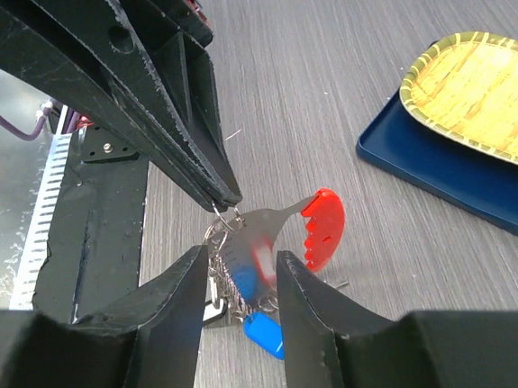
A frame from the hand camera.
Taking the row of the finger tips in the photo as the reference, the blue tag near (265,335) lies below it.
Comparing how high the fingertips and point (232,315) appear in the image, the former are higher.
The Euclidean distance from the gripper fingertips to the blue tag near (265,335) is 14.0 centimeters.
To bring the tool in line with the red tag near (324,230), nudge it right.
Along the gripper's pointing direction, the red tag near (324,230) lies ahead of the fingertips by 5.1 centimeters.
